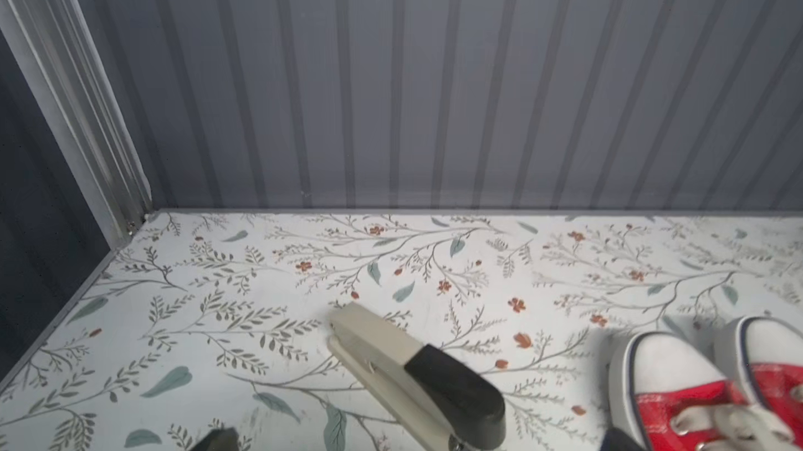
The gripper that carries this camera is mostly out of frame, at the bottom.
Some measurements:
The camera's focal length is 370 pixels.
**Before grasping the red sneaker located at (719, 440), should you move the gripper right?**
Yes

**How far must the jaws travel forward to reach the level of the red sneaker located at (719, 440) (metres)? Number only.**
0.083

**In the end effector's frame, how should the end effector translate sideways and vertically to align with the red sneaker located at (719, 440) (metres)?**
right 0.181 / down 0.112

